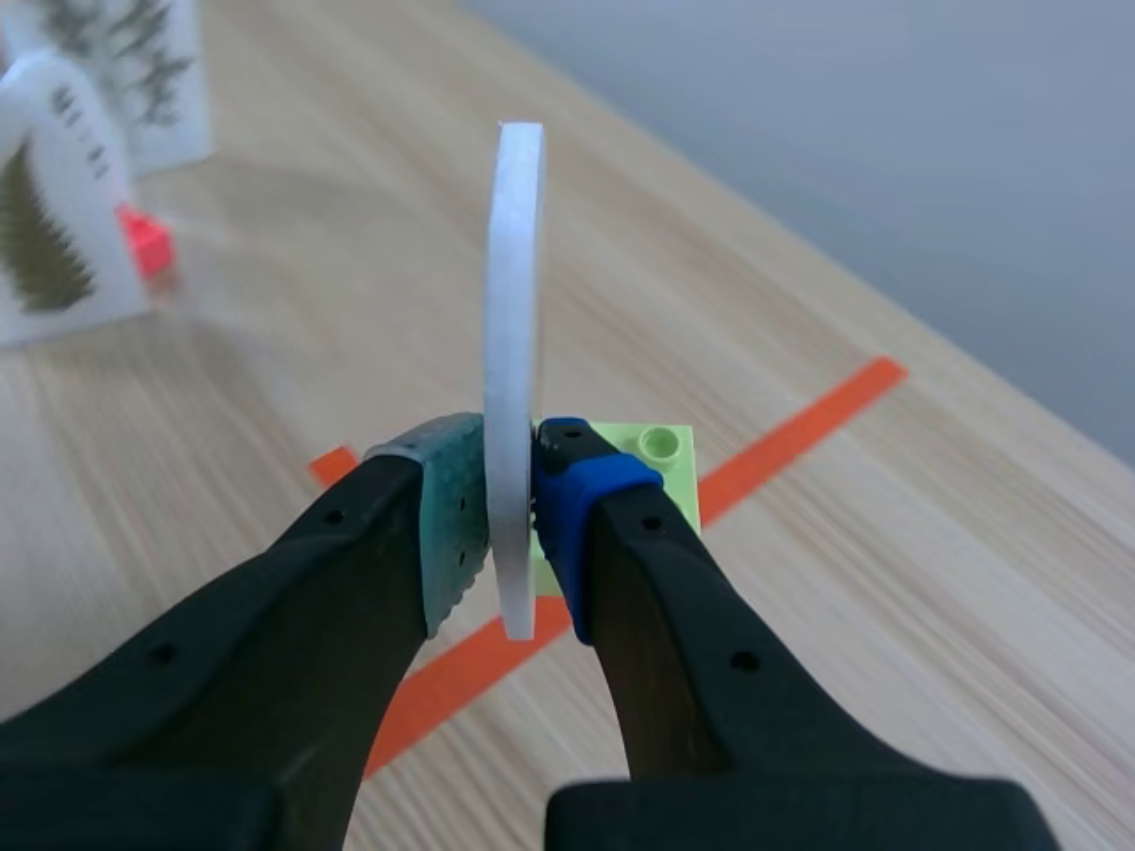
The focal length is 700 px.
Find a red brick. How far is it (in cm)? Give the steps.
Position in the image: (144, 247)
Edge pixels: (138, 212), (161, 271)
Size in the image = sqrt((161 - 138)**2 + (271 - 212)**2) = 63 px
Actual size ~ 2.9 cm
Distance = focal length * actual size / size in the image = 700 * 2.9 / 63 = 32.2 cm
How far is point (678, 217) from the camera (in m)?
0.492
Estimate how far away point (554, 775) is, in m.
0.229
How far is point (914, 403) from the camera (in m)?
0.408
